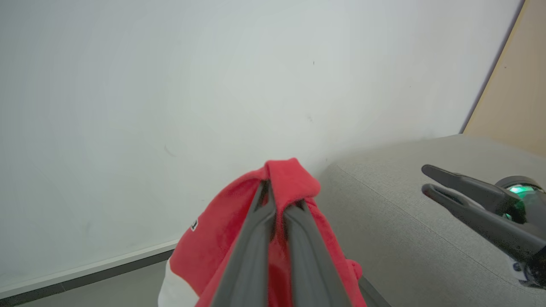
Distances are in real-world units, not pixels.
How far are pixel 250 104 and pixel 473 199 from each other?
495 mm

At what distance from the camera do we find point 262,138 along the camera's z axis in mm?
638

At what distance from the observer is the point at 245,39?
48.6cm

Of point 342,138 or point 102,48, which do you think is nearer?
point 102,48

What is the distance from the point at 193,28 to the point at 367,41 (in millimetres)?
541

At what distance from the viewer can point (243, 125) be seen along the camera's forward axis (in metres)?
0.587

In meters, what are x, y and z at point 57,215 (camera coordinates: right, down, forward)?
(-0.493, 0.119, 0.452)

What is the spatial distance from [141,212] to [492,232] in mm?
661

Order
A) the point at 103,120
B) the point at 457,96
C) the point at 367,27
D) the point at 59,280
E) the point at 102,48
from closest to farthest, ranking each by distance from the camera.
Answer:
the point at 102,48 → the point at 103,120 → the point at 59,280 → the point at 367,27 → the point at 457,96

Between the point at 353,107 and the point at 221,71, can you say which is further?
the point at 353,107

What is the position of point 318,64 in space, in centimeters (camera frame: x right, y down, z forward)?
(13.3, -29.3, 61.7)

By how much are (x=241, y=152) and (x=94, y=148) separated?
13.58 inches

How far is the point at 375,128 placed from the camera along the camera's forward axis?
90.2 cm

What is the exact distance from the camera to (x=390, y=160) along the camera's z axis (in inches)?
25.06

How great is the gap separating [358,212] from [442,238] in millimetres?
187

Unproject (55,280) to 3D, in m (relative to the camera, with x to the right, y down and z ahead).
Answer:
(-0.560, 0.303, 0.499)

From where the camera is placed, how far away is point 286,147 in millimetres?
702

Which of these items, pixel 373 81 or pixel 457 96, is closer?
pixel 373 81

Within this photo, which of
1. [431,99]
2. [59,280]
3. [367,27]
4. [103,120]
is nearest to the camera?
[103,120]

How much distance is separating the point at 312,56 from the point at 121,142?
21.27 inches

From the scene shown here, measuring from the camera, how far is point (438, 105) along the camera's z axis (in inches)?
43.12

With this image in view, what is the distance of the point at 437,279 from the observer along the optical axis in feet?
1.318

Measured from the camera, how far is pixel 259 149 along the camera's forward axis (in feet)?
2.136
